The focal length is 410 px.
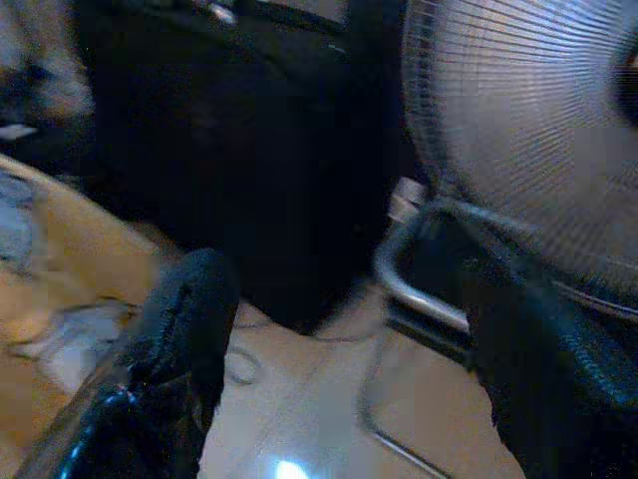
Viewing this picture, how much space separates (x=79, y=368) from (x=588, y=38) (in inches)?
25.64

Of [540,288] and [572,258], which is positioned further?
[572,258]

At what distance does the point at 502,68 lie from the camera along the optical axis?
0.36 meters

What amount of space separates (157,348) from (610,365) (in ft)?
0.23

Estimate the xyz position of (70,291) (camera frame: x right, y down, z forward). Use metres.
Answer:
(-0.324, 0.074, 0.522)

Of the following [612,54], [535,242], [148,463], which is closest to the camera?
[148,463]

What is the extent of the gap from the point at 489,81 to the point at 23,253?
0.54 m

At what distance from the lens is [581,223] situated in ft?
1.26

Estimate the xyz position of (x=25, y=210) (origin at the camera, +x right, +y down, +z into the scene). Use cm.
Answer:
(-34.2, -2.9, 46.8)

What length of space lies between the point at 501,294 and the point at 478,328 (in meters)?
0.01

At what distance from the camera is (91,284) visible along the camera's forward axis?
0.56 metres

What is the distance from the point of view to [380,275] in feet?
1.61

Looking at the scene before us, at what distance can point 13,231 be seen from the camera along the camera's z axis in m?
0.46

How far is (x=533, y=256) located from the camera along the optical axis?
0.43m

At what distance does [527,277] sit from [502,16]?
347mm

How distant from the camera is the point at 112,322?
1.906 ft

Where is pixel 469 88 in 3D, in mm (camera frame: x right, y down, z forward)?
(145, -142, 392)

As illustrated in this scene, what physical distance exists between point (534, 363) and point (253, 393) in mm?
839

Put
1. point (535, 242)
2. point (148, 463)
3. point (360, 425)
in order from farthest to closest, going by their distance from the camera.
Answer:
point (360, 425)
point (535, 242)
point (148, 463)

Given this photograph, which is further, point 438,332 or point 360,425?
point 360,425

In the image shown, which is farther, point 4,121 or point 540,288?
point 4,121

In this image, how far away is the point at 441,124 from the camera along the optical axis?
0.43 m

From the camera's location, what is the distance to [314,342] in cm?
90.7
